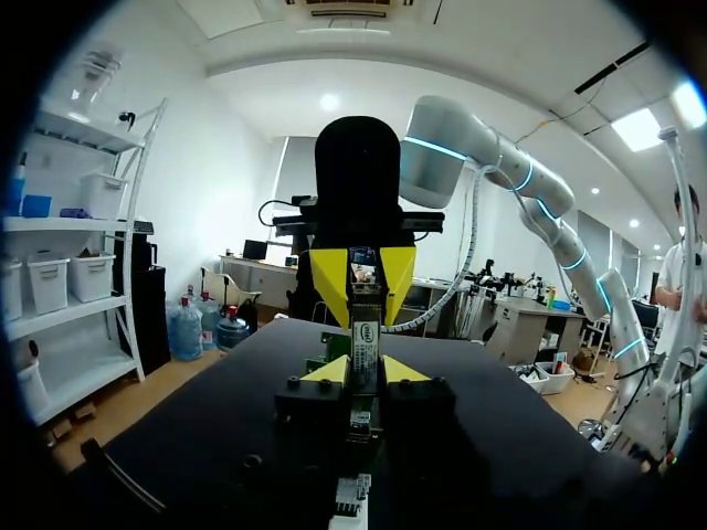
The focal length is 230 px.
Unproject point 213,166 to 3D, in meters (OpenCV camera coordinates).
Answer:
(-1.671, -1.152, 1.993)

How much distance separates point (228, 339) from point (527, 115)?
3.111 m

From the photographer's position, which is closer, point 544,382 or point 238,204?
point 544,382

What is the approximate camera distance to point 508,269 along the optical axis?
2.851m

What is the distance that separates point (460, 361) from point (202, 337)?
1.887 metres

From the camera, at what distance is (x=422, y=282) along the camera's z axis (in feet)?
8.592

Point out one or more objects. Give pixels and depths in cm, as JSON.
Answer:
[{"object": "optical module", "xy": [366, 331], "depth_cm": 10.7}]

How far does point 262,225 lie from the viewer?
3155mm

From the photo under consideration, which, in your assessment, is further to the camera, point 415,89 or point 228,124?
point 228,124

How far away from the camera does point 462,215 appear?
300.1cm

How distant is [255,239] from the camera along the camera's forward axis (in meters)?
3.164

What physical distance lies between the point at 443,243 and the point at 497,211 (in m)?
0.983

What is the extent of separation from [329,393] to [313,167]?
11.185 ft

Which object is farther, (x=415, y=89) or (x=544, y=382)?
(x=415, y=89)

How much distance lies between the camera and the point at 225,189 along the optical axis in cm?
234.1

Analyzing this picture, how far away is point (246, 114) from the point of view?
2195 mm

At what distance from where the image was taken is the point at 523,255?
2.823 meters

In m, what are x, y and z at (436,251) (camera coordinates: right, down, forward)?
(0.975, -0.253, 3.023)
